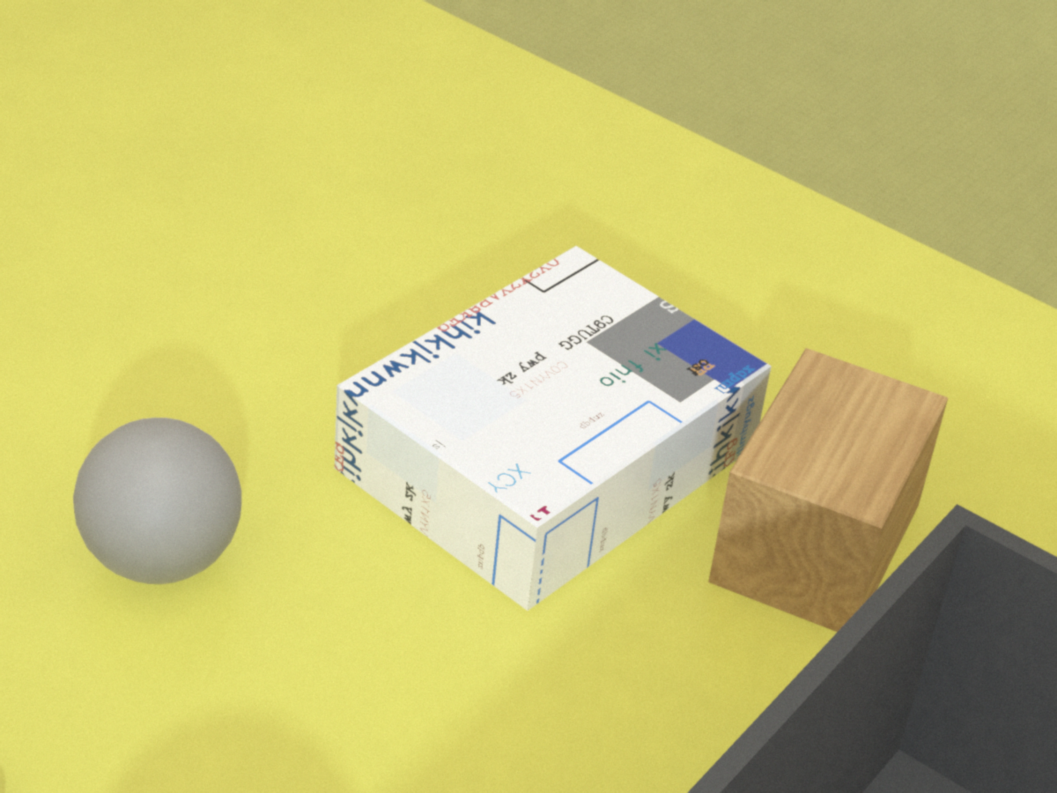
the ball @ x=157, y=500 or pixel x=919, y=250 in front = the ball @ x=157, y=500
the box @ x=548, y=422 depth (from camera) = 53 centimeters
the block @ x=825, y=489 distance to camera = 51 centimeters
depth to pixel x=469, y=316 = 56 centimeters
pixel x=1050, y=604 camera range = 44 centimeters
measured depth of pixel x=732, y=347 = 56 centimeters
